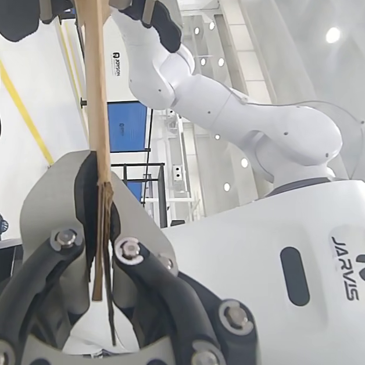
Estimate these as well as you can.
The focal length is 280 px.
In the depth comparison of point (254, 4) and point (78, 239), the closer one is point (78, 239).
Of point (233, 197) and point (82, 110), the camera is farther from point (233, 197).
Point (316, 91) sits 16 feet from the camera.
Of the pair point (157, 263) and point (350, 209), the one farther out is point (350, 209).
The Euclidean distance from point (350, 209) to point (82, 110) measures 14 feet.
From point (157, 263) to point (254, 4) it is 22 feet.
